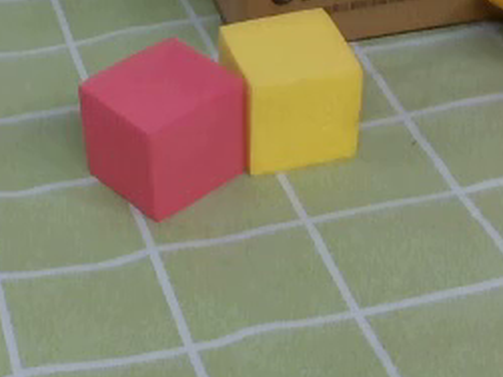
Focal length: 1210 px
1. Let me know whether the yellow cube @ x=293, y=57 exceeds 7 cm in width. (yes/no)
No
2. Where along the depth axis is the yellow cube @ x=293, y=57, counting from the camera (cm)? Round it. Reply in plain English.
Roughly 37 cm from the viewpoint.
